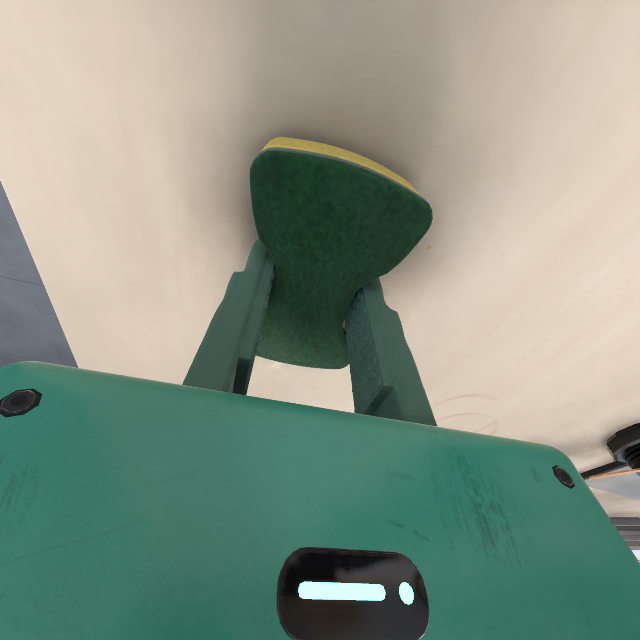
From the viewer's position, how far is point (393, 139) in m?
0.108

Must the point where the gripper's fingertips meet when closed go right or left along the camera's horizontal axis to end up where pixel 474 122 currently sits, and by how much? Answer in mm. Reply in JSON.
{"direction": "right", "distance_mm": 62}

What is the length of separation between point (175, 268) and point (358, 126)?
11.0 centimetres

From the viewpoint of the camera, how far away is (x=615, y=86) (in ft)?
0.321

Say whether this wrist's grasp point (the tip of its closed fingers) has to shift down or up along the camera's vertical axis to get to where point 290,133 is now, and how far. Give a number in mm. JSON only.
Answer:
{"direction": "up", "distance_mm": 41}

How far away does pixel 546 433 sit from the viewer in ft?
0.876

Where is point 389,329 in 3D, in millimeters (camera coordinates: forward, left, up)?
(97, -25, -3)

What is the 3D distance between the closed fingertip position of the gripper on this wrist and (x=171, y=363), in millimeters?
131

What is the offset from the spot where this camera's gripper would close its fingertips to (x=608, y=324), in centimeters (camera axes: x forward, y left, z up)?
(3.0, -18.6, -3.4)

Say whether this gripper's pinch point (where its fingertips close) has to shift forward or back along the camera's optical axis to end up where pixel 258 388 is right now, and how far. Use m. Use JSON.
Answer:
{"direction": "forward", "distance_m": 0.072}

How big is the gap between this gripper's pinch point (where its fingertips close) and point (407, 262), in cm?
4.9

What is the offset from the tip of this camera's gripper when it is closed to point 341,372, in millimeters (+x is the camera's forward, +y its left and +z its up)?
(60, -19, -70)

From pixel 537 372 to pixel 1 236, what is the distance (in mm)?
1416

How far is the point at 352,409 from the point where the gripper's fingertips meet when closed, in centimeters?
14.6

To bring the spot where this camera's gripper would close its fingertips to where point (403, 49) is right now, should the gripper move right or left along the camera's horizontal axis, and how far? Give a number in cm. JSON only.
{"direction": "right", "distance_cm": 3.1}

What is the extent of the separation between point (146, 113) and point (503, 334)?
217 mm

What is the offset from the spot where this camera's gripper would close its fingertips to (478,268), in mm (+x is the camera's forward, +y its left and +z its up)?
(3, -88, -4)

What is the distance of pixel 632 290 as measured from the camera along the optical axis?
0.156 metres

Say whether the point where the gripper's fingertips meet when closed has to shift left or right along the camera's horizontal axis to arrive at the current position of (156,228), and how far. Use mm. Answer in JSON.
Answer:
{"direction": "left", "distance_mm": 75}

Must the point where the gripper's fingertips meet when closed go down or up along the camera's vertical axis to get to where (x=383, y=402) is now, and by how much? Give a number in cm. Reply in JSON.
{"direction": "down", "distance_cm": 5.6}
